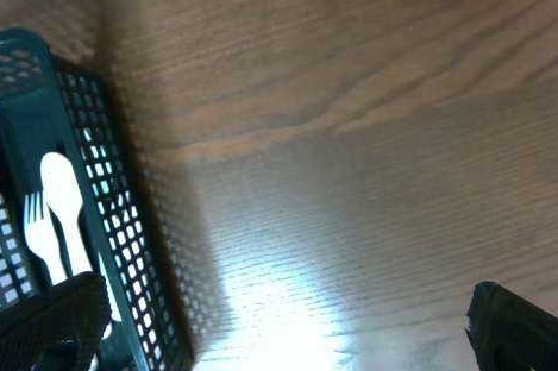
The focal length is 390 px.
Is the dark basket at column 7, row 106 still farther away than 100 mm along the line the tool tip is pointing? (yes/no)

yes

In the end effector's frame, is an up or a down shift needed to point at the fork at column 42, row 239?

down

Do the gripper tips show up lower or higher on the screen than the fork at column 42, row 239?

lower

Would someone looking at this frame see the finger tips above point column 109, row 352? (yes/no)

yes

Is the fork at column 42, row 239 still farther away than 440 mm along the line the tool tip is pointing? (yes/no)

no

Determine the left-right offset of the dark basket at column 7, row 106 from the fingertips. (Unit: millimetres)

228 mm to the left

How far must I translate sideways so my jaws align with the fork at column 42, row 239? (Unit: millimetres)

200 mm to the left

